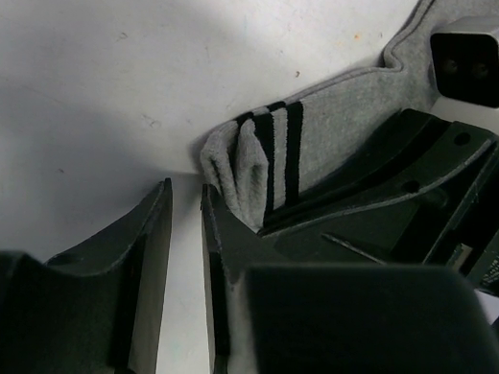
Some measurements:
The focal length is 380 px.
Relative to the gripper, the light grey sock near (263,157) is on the right.
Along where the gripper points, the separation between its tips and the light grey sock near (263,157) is 0.020 m.
